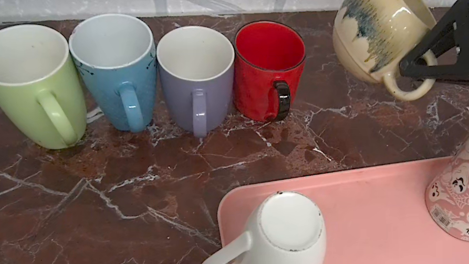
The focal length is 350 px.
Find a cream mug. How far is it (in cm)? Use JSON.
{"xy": [384, 19], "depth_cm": 34.9}
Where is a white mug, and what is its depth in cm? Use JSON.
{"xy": [272, 257], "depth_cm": 27.1}
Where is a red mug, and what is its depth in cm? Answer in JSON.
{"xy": [269, 43], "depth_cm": 45.8}
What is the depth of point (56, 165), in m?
0.399
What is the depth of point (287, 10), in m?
0.647
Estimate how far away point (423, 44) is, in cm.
35.0
